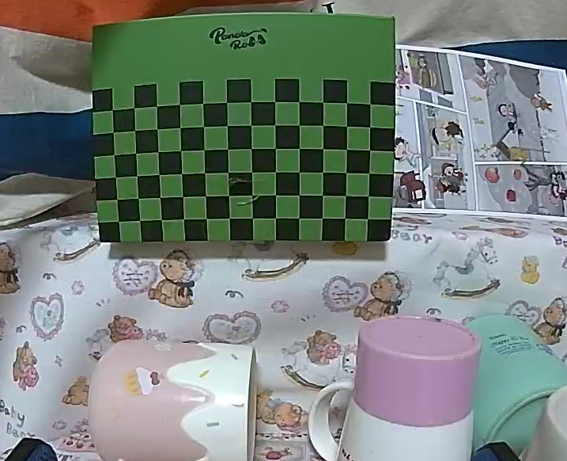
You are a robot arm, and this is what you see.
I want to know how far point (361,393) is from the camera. 0.227m
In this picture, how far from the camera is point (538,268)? 0.305m
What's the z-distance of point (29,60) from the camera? 0.316m
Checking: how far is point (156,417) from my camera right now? 0.240m
